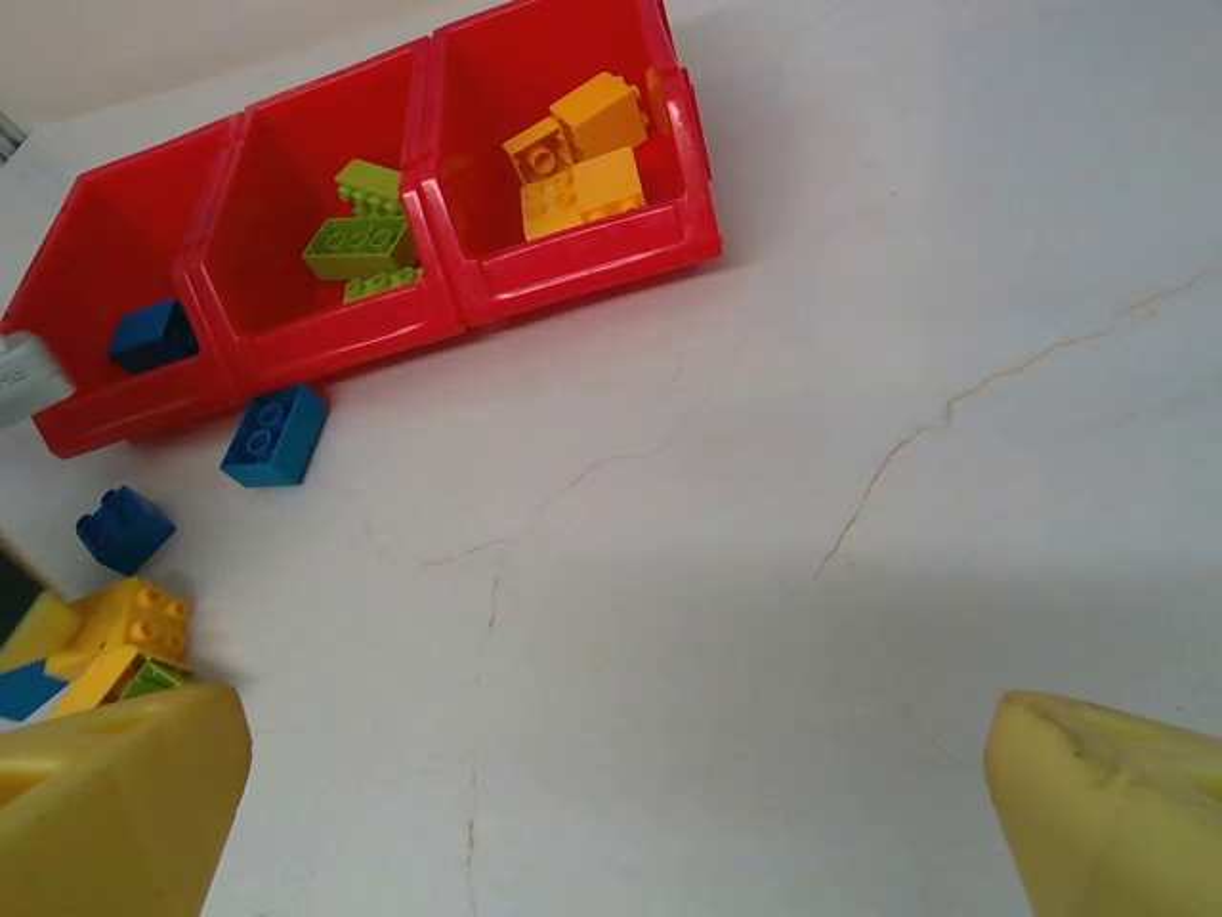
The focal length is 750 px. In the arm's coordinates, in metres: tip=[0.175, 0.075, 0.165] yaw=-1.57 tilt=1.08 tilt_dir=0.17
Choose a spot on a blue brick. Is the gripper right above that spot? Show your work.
Blue brick: at (149, 335)
Spot straight below the gripper: (775, 862)
Gap right in the image ≈ -0.312 m
Gap up in the image ≈ 0.262 m
Image right, in the arm's axes = (cos(yaw), sin(yaw)) = (cos(-1.57), sin(-1.57)) = (0.001, -1.000)
Image up, in the arm's axes = (-sin(yaw), cos(yaw)) = (1.000, 0.001)
Move = gap right · image right + gap up · image up = -0.312 · (0.001, -1.000) + 0.262 · (1.000, 0.001) = (0.262, 0.312) m
Target = tip + move = (0.175, 0.075) + (0.262, 0.312) = (0.437, 0.387) m
Distance to move = √(0.262² + 0.312²) = 0.407 m
Lined up (within 0.02 m)? 0.407 ≥ 0.02, so no
